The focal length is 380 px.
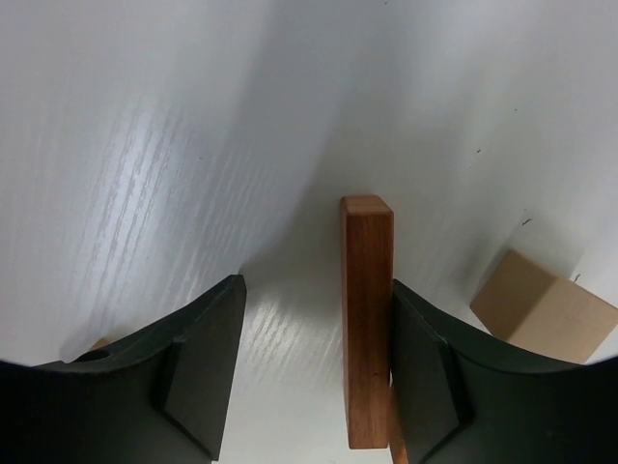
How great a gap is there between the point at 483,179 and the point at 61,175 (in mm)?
155

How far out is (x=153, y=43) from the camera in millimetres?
126

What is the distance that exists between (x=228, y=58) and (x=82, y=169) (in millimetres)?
67

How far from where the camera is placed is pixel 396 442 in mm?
138

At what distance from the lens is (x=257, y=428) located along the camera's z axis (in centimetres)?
16.9

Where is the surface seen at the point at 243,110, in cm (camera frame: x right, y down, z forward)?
(-2.5, -4.4, 13.2)

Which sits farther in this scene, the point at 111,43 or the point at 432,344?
the point at 111,43

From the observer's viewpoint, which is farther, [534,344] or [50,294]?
[50,294]

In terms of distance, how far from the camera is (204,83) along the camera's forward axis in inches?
5.09

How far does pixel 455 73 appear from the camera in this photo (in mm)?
129

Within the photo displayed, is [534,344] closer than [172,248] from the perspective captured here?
Yes

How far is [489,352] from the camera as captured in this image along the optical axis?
0.08 metres

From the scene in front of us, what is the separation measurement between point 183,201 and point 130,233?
25 mm

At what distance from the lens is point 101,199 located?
5.52 inches

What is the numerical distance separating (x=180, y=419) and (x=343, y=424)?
0.10 meters

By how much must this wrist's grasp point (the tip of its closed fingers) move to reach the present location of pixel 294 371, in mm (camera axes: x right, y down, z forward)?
(-7, 36, 12)

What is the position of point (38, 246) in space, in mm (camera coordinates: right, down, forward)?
(-108, 4, 146)

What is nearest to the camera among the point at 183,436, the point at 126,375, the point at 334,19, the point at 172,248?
the point at 126,375

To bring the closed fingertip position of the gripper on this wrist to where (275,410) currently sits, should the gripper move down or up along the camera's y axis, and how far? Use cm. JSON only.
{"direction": "down", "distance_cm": 5.5}

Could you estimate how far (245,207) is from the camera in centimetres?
14.1

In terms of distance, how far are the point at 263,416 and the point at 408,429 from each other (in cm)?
7.7

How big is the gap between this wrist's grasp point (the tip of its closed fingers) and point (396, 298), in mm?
38

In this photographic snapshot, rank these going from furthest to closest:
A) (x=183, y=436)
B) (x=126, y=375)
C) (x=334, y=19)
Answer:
(x=334, y=19), (x=183, y=436), (x=126, y=375)

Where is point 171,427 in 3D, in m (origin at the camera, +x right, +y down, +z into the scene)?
(-0.031, 0.041, 0.081)

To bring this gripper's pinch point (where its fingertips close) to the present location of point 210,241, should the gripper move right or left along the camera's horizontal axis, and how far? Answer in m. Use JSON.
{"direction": "left", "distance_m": 0.038}

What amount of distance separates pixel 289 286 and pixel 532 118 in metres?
0.11

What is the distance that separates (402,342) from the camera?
0.12 metres
